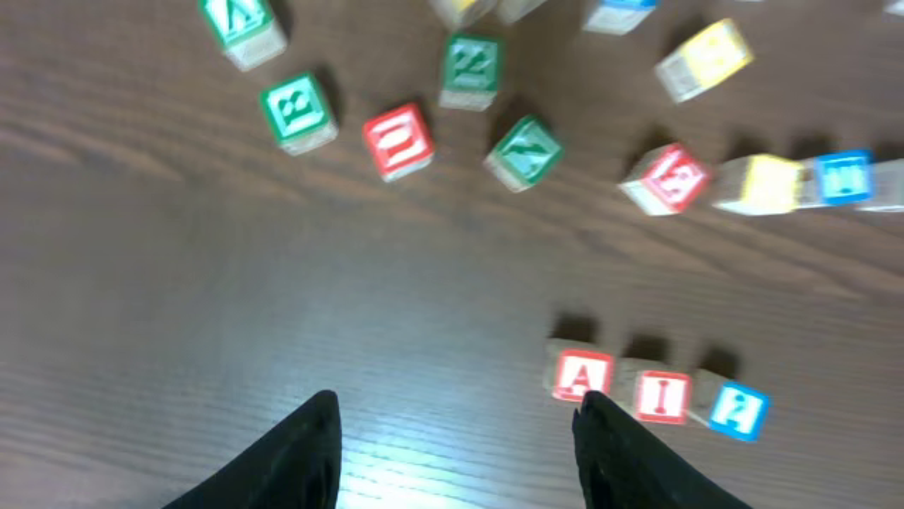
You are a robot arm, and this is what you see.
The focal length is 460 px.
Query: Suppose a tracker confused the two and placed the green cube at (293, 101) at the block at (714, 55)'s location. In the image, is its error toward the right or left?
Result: right
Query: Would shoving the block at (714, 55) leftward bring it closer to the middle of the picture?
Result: yes
